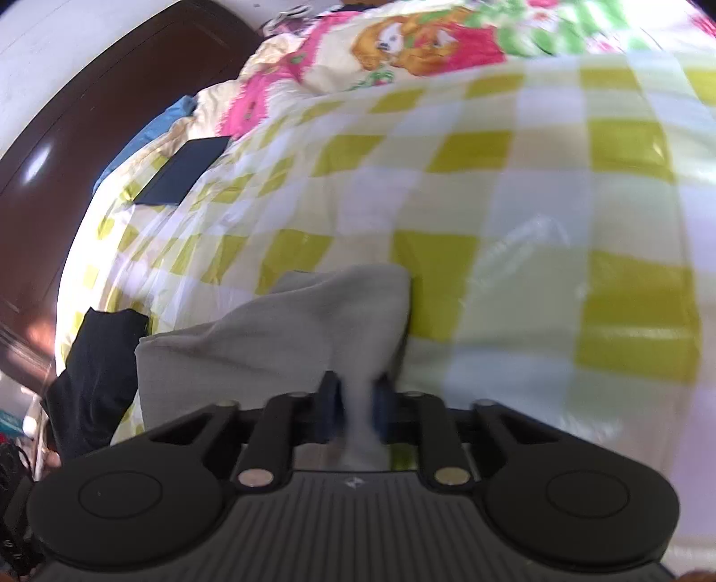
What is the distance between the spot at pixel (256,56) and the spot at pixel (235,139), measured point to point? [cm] ~57.3 cm
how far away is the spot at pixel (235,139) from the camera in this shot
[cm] ~65.2 cm
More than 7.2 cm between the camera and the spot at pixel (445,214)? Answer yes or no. yes
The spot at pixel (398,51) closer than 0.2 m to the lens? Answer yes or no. no
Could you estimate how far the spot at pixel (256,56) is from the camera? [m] ~0.916 m
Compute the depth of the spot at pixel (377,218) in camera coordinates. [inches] ~7.9 in
